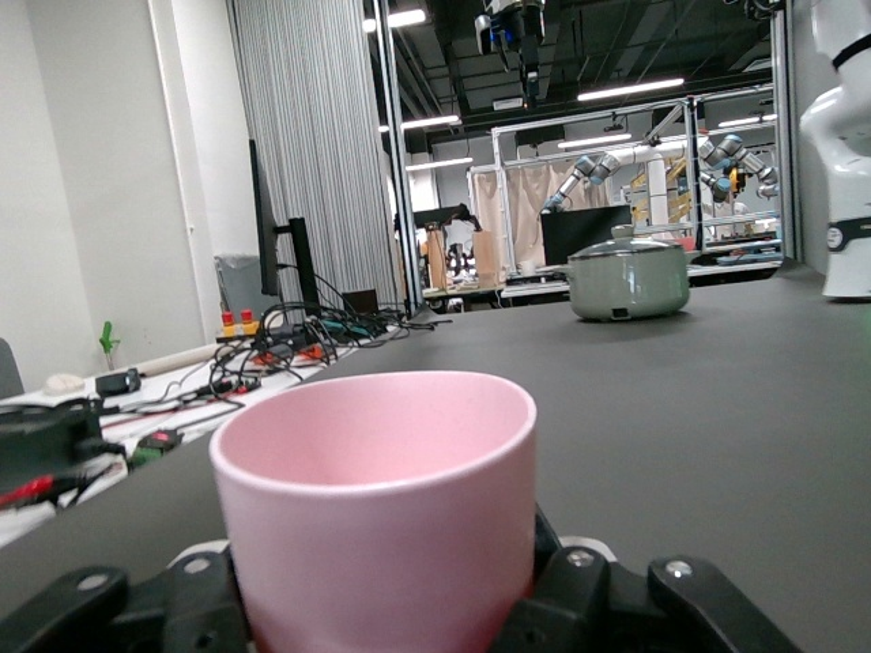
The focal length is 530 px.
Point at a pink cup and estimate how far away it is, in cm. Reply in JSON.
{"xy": [376, 493], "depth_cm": 8.4}
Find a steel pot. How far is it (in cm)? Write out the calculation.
Pixel: (628, 278)
Edges: (570, 279), (684, 265)
Span in pixels = √((684 - 570)² + (279 - 265)²) = 115 px
Real span ≈ 22.6 cm
Distance = focal length × real span / span in pixels = 530 × 22.6 / 115 = 104.2 cm
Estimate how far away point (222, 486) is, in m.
0.096
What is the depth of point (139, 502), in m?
0.405
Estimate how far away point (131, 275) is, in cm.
257.3
